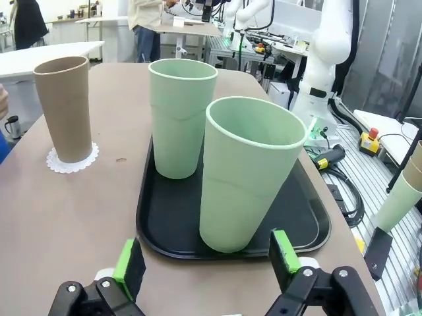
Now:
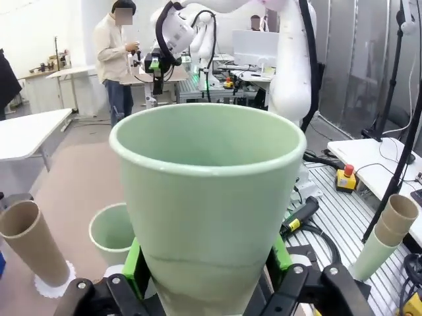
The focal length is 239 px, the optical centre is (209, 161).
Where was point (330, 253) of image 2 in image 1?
[354, 199]
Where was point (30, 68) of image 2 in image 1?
[59, 14]
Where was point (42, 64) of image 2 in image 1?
[72, 11]
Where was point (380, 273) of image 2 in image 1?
[399, 229]
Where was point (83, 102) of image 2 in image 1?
[108, 52]
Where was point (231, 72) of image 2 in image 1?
[264, 40]
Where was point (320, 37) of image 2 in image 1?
hidden
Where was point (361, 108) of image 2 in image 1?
[382, 106]
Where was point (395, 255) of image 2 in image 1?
[411, 218]
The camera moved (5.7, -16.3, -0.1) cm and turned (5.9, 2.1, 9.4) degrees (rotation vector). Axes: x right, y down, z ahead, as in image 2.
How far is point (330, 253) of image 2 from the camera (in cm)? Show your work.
Same point in image 1: (354, 199)
Lens distortion: too large to triangulate
Depth by eye: about 59.4 cm
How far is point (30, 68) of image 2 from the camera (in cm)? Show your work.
Same point in image 1: (59, 14)
Lens distortion: too large to triangulate
Depth by eye: about 311.2 cm
